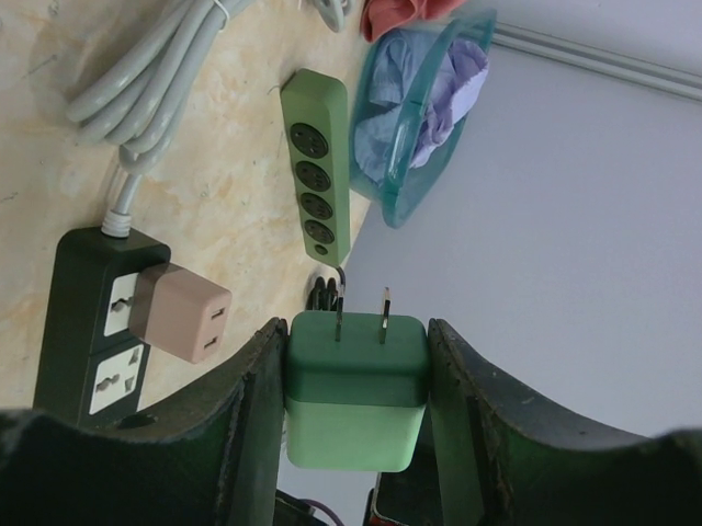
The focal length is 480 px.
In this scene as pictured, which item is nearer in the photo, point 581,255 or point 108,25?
point 108,25

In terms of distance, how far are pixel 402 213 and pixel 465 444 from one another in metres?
0.555

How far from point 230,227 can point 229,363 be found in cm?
29.7

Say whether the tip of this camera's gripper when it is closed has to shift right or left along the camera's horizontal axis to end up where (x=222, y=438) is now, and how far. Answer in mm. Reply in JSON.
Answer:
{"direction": "left", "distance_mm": 21}

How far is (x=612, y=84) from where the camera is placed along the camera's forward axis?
2.565 feet

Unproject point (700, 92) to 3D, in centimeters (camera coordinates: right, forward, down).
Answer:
(55.1, 73.1, -26.9)

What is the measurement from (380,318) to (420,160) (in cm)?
54.1

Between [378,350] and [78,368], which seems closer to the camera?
[378,350]

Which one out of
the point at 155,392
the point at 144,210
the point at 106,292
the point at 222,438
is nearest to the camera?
the point at 222,438

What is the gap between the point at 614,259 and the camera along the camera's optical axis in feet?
2.489

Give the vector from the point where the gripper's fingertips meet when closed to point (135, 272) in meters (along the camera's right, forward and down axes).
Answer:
(-0.115, 0.099, -0.014)

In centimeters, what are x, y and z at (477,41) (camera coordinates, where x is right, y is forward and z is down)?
(18.1, 67.1, -31.7)

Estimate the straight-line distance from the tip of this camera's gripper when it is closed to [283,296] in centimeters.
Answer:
42.2

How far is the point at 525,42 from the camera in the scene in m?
0.797

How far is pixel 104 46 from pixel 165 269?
11.1 centimetres

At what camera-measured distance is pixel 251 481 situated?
89 millimetres

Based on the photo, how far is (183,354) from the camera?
0.250 meters

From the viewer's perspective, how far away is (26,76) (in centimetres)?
18.9

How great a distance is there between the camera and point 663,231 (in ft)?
2.449

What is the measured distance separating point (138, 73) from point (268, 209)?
238 millimetres

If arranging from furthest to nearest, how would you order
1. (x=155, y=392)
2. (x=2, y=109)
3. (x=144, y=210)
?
(x=155, y=392) > (x=144, y=210) > (x=2, y=109)

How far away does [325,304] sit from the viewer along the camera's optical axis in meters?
0.650

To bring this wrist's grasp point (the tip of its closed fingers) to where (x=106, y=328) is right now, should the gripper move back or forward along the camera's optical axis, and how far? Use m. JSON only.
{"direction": "forward", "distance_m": 0.095}

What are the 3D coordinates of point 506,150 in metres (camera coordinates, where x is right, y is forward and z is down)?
(0.267, 0.810, -0.193)

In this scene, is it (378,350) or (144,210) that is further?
(144,210)

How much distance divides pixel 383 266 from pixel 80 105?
2.188 feet

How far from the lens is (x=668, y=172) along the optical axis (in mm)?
752
